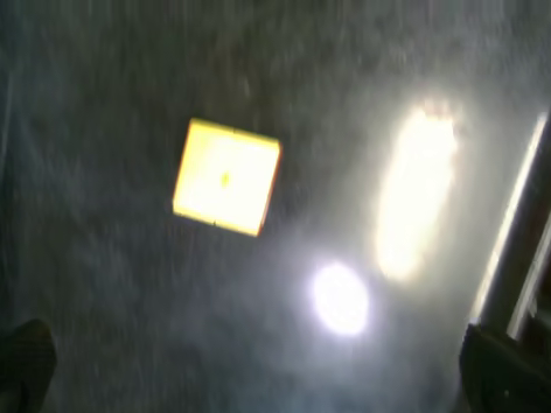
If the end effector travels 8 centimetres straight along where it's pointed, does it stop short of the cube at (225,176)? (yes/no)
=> Yes
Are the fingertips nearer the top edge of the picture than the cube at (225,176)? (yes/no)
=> No
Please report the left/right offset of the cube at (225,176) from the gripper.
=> 0.8 centimetres left
